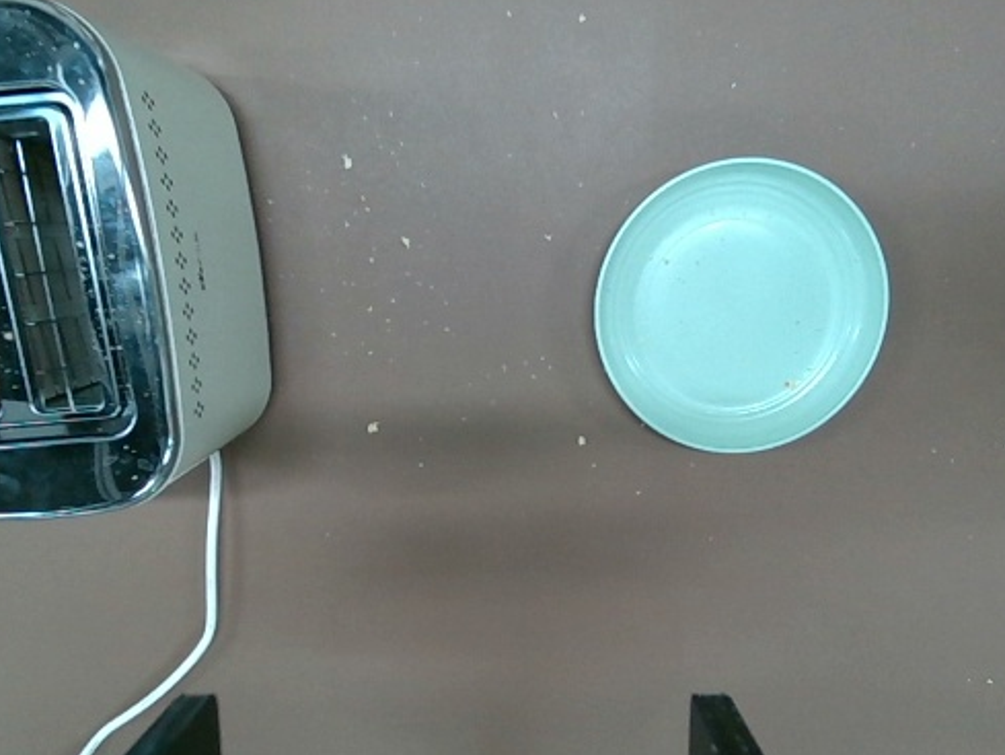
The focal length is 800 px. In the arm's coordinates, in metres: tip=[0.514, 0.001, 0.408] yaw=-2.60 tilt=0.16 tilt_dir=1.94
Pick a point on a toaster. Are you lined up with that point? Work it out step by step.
Toaster: at (87, 155)
Where the gripper would land: (509, 356)
Gap right in the image ≈ -0.188 m
Gap up in the image ≈ 0.130 m
Image right, in the arm's axes = (cos(yaw), sin(yaw)) = (cos(-2.60), sin(-2.60)) = (-0.857, -0.516)
Image up, in the arm's axes = (-sin(yaw), cos(yaw)) = (0.516, -0.857)
Move = gap right × image right + gap up × image up = -0.188 × (-0.857, -0.516) + 0.130 × (0.516, -0.857) = (0.228, -0.014) m
Goal = tip + move = (0.514, 0.001) + (0.228, -0.014) = (0.742, -0.013) m
Distance to move = √(0.228² + (-0.014)²) = 0.228 m
Lined up (within 0.02 m)? 0.228 ≥ 0.02, so no
